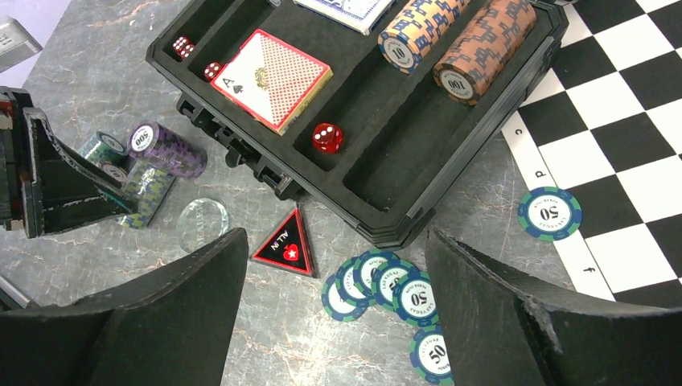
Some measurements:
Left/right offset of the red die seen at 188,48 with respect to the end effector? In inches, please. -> I'd say 5.9 in to the left.
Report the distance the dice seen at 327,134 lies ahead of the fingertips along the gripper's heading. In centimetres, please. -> Approximately 11.9 cm.
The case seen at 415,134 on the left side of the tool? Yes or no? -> no
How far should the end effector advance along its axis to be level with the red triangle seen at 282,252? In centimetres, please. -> 7.2 cm.
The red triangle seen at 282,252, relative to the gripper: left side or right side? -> Left, as far as I can tell.
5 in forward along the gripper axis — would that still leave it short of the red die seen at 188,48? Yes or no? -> yes
